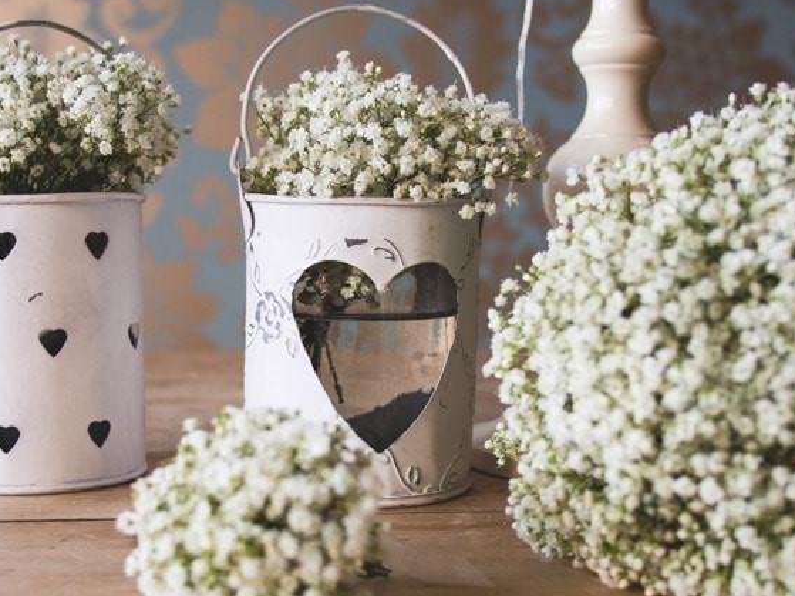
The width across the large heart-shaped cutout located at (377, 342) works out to 63 mm.
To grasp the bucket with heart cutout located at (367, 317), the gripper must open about 85 mm.
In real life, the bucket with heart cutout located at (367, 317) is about 171 mm long.
